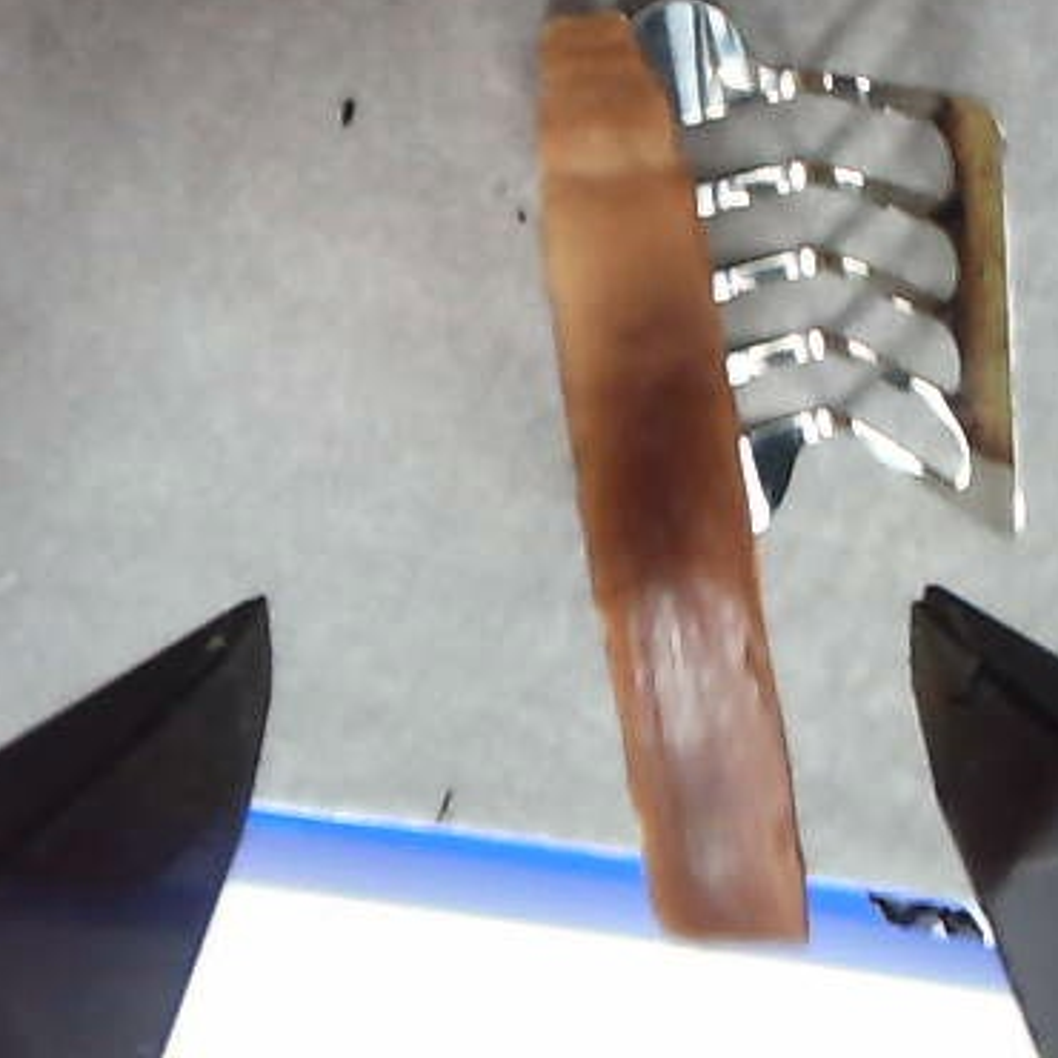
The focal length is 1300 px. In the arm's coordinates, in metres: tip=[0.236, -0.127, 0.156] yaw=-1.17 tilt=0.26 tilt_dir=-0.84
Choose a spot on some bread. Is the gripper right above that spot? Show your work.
Bread: pixel (659, 456)
Spot straight below the gripper: (417, 329)
Offset right in the picture ≈ 0.010 m
Offset up in the picture ≈ 0.018 m, after correcting for the viewing angle (in raw pixels, the point is below the landing spot)
Picture right, in the arm's axes = (cos(yaw), sin(yaw)) = (cos(-1.17), sin(-1.17)) = (0.390, -0.921)
Picture up, in the arm's axes = (-sin(yaw), cos(yaw)) = (0.921, 0.390)
Move = offset right * picture right + offset up * picture up = 0.010 * (0.390, -0.921) + 0.018 * (0.921, 0.390) = (0.020, -0.002) m
New position = tip + move = (0.236, -0.127) + (0.020, -0.002) = (0.256, -0.129) m
Distance to move = sqrt(0.020^2 + (-0.002)^2) = 0.02010 m
Lined up (within 0.02 m)? 0.02010 >= 0.02, so no
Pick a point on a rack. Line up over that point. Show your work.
Rack: pixel (982, 293)
Spot straight below the gripper: (417, 329)
Offset right in the picture ≈ 0.098 m
Offset up in the picture ≈ 0.012 m
Picture right, in the arm's axes = (cos(yaw), sin(yaw)) = (cos(-1.17), sin(-1.17)) = (0.390, -0.921)
Picture up, in the arm's axes = (-sin(yaw), cos(yaw)) = (0.921, 0.390)
Move = offset right * picture right + offset up * picture up = 0.098 * (0.390, -0.921) + 0.012 * (0.921, 0.390) = (0.049, -0.086) m
New position = tip + move = (0.236, -0.127) + (0.049, -0.086) = (0.285, -0.213) m
Distance to move = sqrt(0.049^2 + (-0.086)^2) = 0.099 m
Lined up already (within 0.02 m)? 0.099 >= 0.02, so no
